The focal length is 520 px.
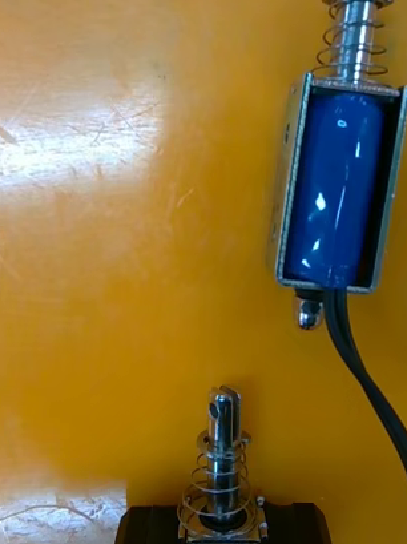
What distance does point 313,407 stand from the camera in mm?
95

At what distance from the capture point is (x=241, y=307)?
9.1 cm

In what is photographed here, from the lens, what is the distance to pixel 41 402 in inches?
3.79

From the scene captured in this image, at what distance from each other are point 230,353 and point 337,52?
0.170ft

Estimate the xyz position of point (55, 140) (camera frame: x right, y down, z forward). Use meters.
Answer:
(-0.024, -0.021, 0.086)

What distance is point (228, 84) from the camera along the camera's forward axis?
0.08 m

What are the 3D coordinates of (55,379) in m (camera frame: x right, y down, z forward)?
(-0.027, 0.019, 0.095)

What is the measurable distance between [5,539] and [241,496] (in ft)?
0.16

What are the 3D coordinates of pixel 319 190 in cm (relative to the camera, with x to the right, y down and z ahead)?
(1.7, -1.2, 7.4)

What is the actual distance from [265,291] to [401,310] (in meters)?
0.02

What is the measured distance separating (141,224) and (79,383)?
31 millimetres

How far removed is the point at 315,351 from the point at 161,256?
0.03 metres

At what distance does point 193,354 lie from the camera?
0.09 metres

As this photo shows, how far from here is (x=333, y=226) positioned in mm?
75

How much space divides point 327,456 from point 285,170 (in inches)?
2.15

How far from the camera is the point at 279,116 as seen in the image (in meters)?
0.08

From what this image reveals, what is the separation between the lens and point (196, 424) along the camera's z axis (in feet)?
0.32

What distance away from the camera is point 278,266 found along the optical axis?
0.251 feet
